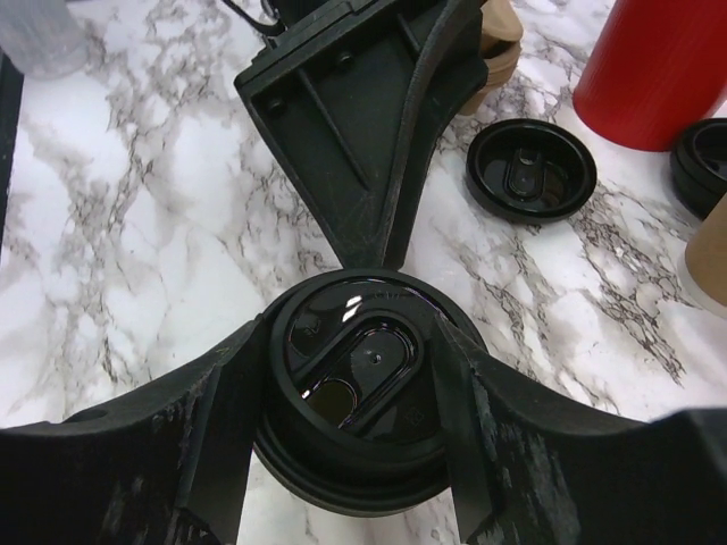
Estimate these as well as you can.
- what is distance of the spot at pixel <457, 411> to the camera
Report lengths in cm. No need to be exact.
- 11 cm
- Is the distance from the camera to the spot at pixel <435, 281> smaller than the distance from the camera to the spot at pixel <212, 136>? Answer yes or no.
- yes
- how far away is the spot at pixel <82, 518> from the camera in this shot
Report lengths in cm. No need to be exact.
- 6 cm
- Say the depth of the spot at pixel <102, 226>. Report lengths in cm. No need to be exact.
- 31 cm
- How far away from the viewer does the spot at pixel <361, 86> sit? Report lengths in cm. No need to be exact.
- 17 cm
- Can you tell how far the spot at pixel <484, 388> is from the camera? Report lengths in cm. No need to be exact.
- 9 cm
